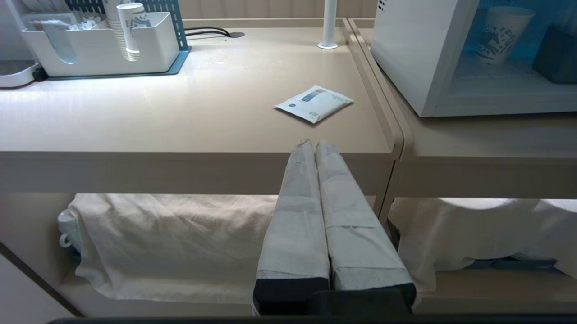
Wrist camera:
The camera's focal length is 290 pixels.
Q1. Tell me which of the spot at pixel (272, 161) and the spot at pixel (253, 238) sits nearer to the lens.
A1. The spot at pixel (272, 161).

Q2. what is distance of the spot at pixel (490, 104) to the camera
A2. 496 millimeters.

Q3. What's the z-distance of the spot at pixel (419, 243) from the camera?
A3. 793 millimeters.

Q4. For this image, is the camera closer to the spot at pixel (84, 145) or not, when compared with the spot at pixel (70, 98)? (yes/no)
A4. Yes.

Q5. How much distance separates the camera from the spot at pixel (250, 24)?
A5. 979 millimeters.

